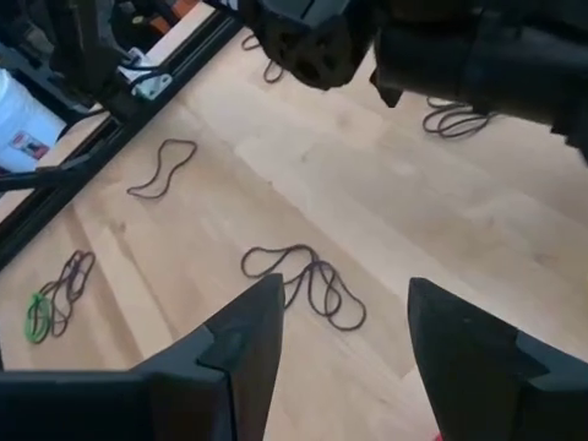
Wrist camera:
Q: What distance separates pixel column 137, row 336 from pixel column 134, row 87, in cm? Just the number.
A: 40.9
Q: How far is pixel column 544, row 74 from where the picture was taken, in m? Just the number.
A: 0.186
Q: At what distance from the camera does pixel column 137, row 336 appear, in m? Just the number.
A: 0.457
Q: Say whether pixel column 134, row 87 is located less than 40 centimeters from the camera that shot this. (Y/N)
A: N.
